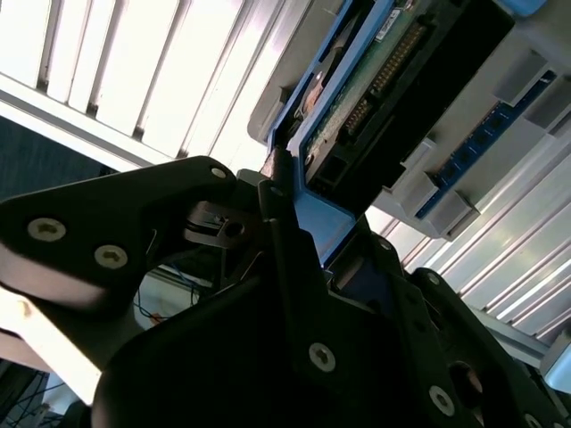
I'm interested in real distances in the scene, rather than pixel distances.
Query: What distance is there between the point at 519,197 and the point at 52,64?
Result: Somewhere around 0.406 metres.
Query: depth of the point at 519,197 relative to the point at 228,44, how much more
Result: I'd say 0.055 metres.
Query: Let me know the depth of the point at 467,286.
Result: Roughly 0.370 metres from the viewpoint.
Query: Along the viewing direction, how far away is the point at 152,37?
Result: Looks like 0.257 metres.
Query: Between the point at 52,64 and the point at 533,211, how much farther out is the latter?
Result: 0.050 metres farther.
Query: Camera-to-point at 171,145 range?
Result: Close to 0.302 metres.
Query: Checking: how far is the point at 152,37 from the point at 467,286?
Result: About 0.375 metres.
